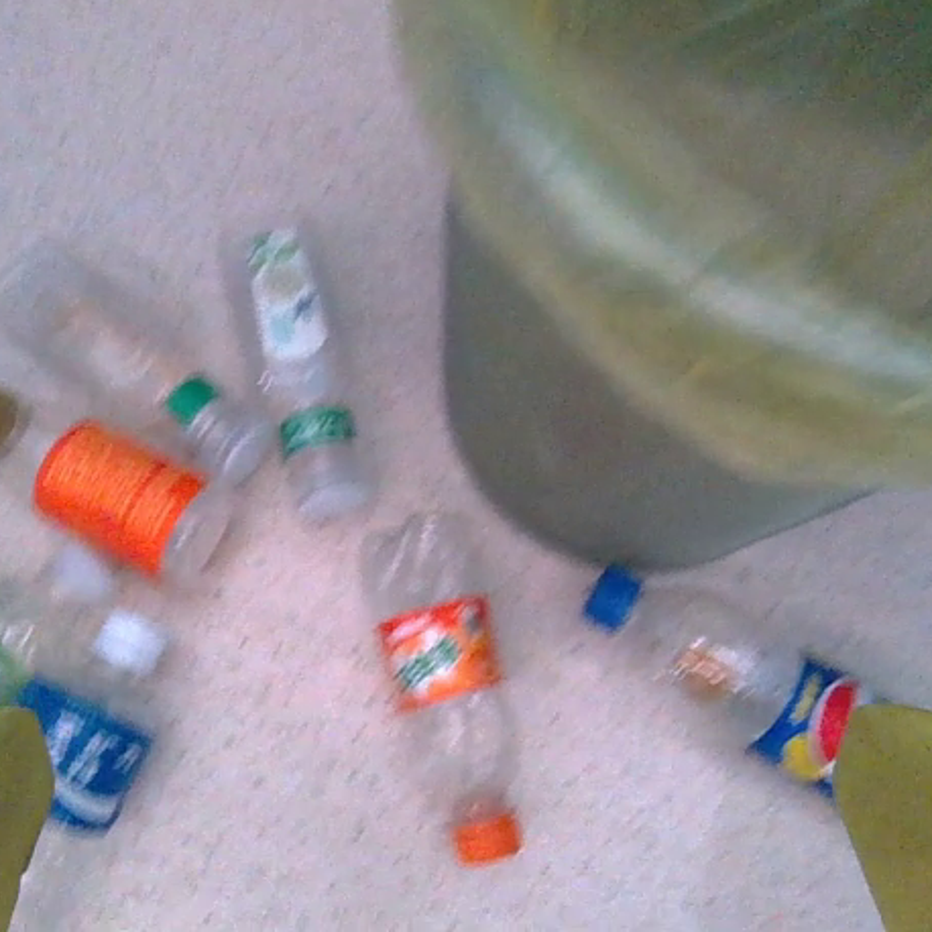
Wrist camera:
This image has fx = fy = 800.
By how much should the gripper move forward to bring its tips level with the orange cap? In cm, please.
16.7 centimeters
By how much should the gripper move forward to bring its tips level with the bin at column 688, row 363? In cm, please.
10.5 centimeters
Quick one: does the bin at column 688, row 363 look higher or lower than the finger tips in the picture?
higher
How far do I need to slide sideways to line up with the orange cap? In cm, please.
2.4 centimeters to the right
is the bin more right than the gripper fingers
yep
